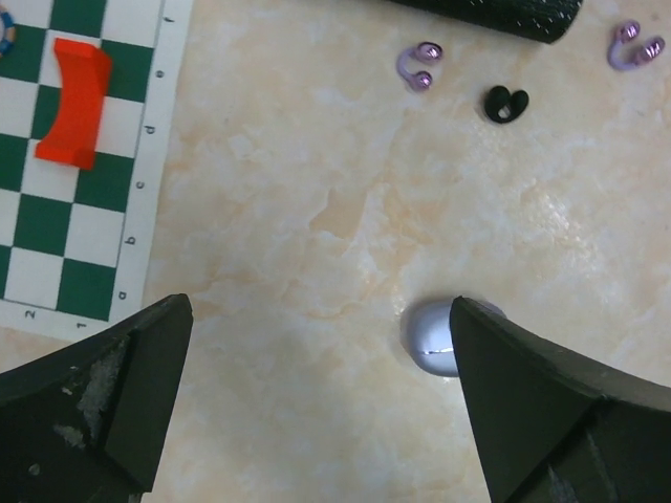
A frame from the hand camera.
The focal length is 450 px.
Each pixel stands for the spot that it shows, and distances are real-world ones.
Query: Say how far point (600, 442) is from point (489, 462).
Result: 5.2 cm
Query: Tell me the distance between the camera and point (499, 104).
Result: 28.8 cm
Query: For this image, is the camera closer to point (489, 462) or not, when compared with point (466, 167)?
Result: yes
